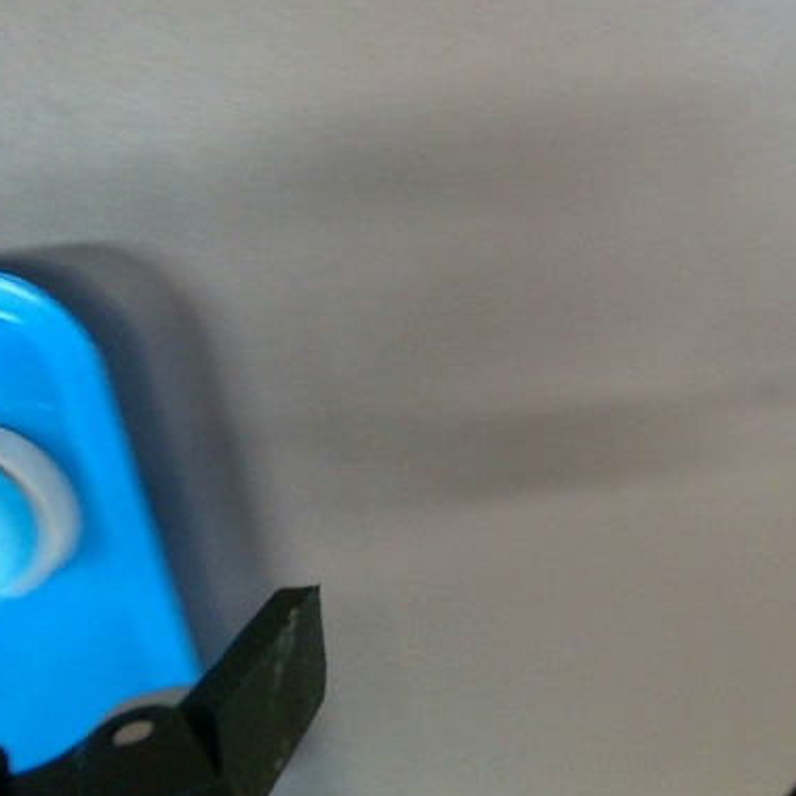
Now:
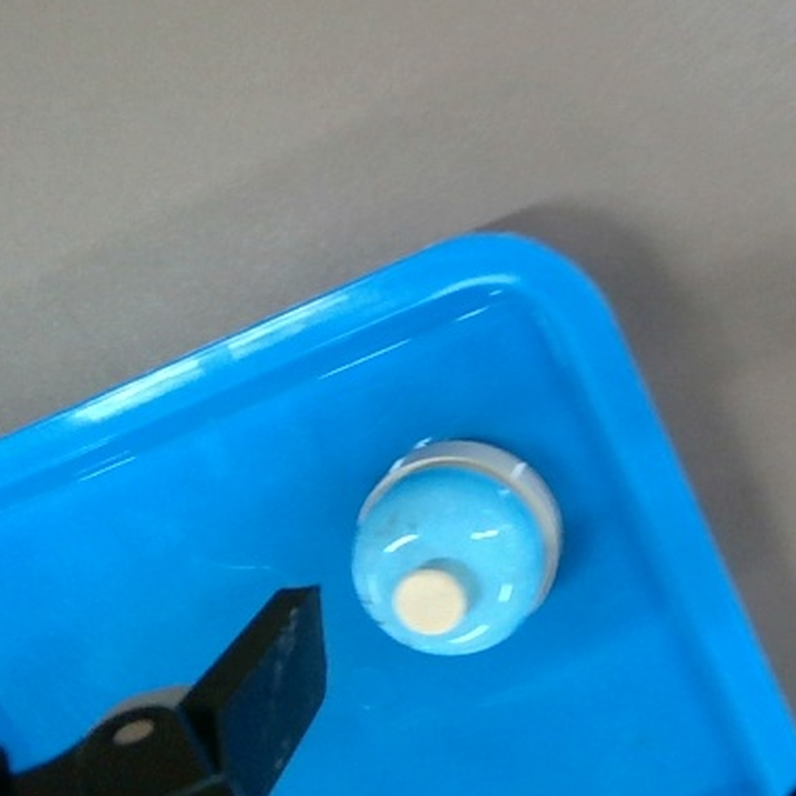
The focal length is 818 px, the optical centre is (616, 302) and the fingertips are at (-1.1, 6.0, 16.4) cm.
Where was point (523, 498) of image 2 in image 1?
[25, 490]
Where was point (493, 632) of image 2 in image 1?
out of view
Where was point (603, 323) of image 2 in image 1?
[90, 369]
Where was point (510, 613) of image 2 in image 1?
out of view
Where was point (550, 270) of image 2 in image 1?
[44, 314]
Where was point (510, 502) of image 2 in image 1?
[1, 495]
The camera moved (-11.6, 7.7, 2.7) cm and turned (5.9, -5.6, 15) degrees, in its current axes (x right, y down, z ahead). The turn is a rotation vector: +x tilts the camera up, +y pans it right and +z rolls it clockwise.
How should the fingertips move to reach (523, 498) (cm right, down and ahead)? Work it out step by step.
Match in image 1: (25, 490)
Lens distortion: small
Without the rotation = (25, 490) rotated by (-5.9, 5.6, -15) degrees = (195, 701)
Parallax in x = 195 - 523 = -328 px
Pixels from centre = 195 - 616 = -421 px
Depth = (focal length * move right - pixels from centre * move ahead) / parallax = (818 * (-11.6) - (-421) * 2.7) / (-328) = (-9488.8 - (-1136.7)) / (-328) = -8352.1 / (-328) = 25.5 cm
Right of the camera = (x - centre x) * depth / focal length = (523 - 616) * 25.5 / 818 = -2.9 cm
Down from the camera = (y - centre y) * depth / focal length = (498 - 302) * 25.5 / 818 = 6.1 cm
Offset = (right, down, depth) - fingertips = (-2.9, 6.1, 25.5) - (-1.1, 6.0, 16.4) = (-1.8, 0.1, 9.1) cm
Would closing now pinch that exact spot? no
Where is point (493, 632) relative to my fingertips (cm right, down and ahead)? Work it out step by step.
Match in image 1: out of view, so can't triangulate
Depth ≈ 23.9 cm
Right of the camera = (x - centre x) * depth / focal length = (493 - 616) * 23.9 / 818 = -3.6 cm
Down from the camera = (y - centre y) * depth / focal length = (632 - 302) * 23.9 / 818 = 9.6 cm
Offset = (right, down, depth) - fingertips = (-3.6, 9.6, 23.9) - (-1.1, 6.0, 16.4) = (-2.5, 3.6, 7.5) cm
Would closing now pinch that exact spot? no
